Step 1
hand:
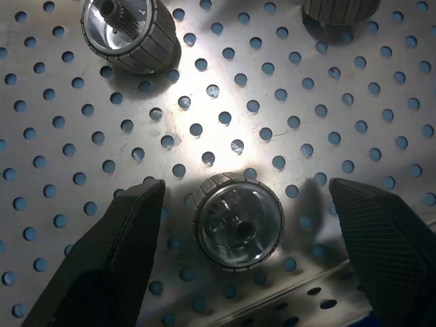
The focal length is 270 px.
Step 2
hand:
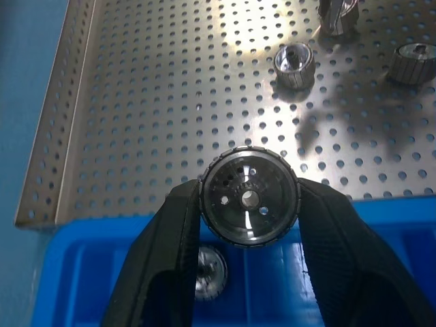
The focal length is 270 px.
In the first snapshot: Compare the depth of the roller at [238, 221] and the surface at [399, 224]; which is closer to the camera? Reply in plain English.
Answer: The surface at [399, 224] is closer to the camera.
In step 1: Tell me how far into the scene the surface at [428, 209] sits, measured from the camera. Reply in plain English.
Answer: The depth is 4.6 inches.
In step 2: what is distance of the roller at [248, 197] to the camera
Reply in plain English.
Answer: The camera is 3.9 inches from the roller at [248, 197].
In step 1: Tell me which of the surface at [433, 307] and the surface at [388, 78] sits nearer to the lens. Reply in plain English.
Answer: It looks like the surface at [433, 307] is nearer.
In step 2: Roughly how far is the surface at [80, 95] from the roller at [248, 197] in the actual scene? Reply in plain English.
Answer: Roughly 11.1 inches.
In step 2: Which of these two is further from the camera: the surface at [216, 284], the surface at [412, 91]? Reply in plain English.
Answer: The surface at [412, 91] is further away.
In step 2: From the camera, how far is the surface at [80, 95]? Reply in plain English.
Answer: 12.0 inches from the camera.
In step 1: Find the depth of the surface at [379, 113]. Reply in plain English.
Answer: Looks like 4.8 inches.
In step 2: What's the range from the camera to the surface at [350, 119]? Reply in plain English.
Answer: The camera is 9.2 inches from the surface at [350, 119].
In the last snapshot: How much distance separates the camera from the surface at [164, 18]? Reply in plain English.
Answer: I'd estimate 12.9 inches.
